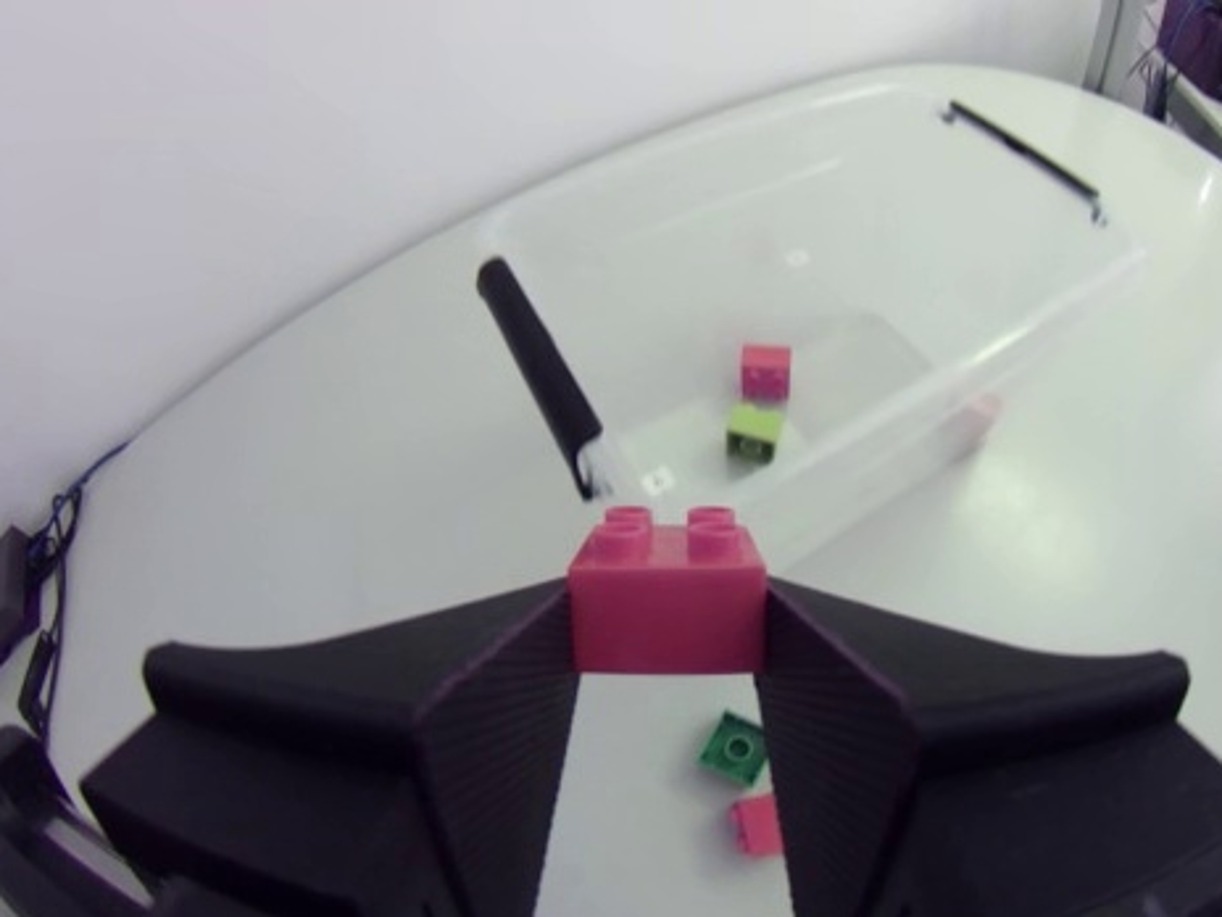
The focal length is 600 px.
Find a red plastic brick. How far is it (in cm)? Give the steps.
Pixel: (664, 581)
Opposite edges: (570, 590), (765, 590)
Size in pixels = 765 - 570 = 195 px
Actual size ≈ 3.1 cm
Depth = focal length * actual size / size in pixels = 600 * 3.1 / 195 = 9.5 cm
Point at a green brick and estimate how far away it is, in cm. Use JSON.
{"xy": [733, 752], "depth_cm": 26.5}
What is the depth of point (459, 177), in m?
0.54
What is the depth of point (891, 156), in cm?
33.0
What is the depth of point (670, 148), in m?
0.27
